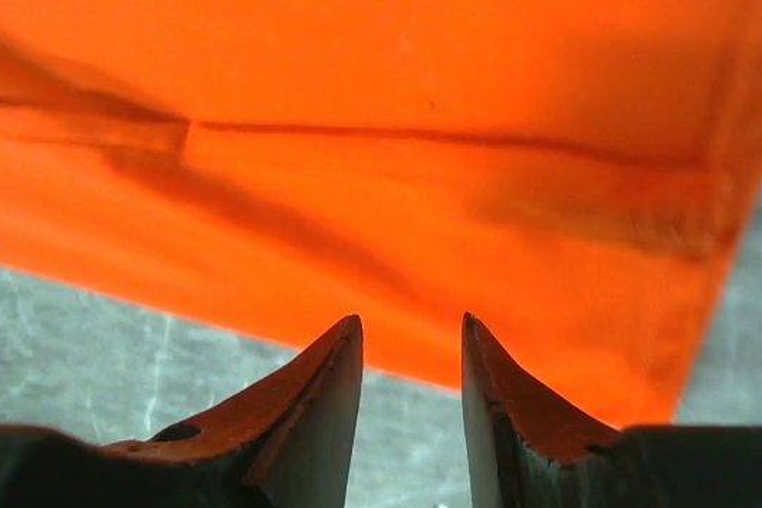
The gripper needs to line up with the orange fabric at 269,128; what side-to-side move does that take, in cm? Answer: Around 4.5 centimetres left.
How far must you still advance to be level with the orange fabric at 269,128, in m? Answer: 0.062 metres in the pointing direction.
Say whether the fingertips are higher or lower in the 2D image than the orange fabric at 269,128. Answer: The fingertips are lower in the 2D image.
